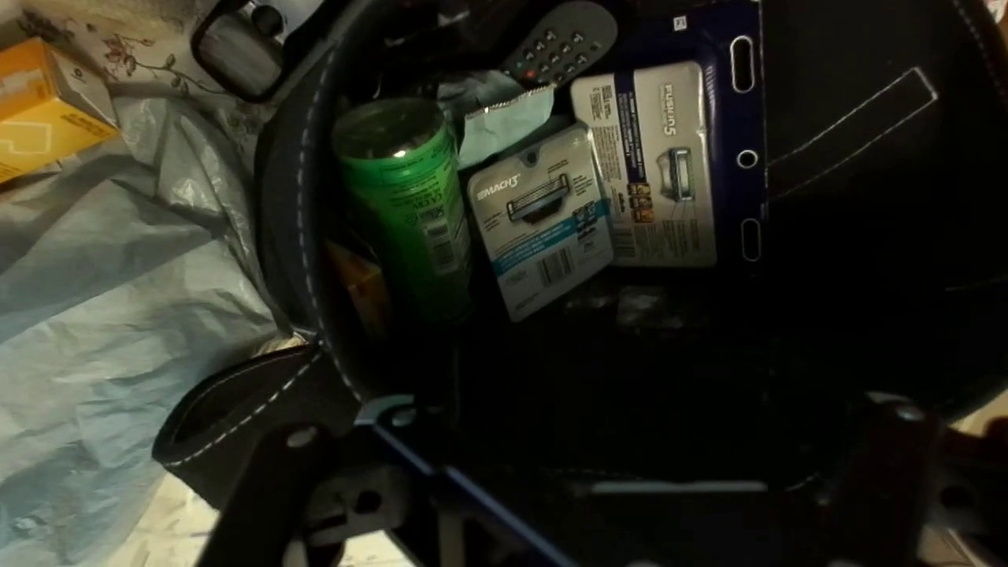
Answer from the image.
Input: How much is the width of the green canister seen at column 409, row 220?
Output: About 7 cm.
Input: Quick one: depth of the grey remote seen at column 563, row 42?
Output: About 36 cm.
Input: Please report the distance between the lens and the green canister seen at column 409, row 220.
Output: About 34 cm.
